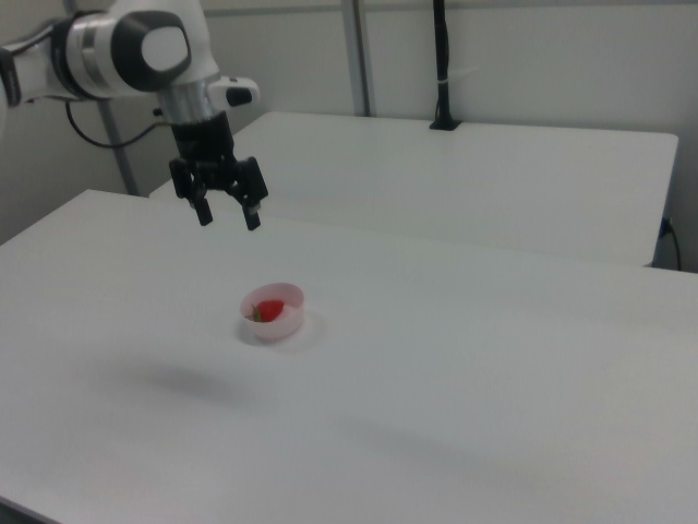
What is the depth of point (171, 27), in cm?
76.8
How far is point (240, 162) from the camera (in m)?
0.896
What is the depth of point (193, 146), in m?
0.878
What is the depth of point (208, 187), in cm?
93.9
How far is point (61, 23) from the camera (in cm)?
78.6
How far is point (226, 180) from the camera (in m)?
0.915
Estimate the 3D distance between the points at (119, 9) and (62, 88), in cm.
11.9
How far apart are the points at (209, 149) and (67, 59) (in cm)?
20.1
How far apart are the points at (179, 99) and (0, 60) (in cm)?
20.5
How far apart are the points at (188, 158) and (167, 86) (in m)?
0.099
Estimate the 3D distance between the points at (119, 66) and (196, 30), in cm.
13.0
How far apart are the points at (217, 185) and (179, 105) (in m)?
0.127
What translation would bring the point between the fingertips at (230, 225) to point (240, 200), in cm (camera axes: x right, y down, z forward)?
2.3, -3.2, -5.5
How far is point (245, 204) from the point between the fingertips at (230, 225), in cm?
6.9
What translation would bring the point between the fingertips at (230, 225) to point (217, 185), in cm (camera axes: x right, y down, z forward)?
-1.0, -5.4, -4.5
